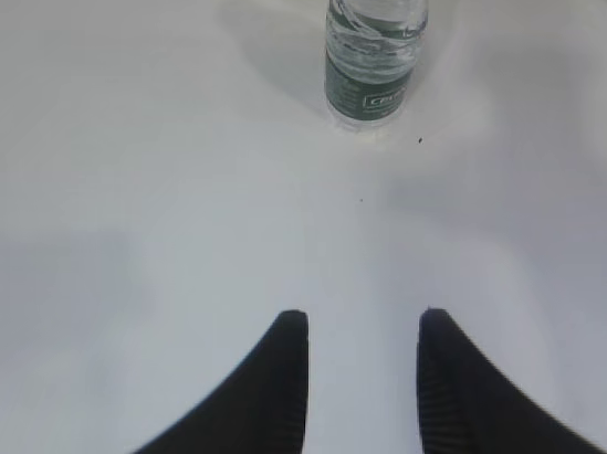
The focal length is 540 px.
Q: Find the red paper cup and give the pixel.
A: No red paper cup in view.
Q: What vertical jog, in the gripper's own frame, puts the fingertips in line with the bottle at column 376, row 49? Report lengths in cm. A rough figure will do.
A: 4 cm up.
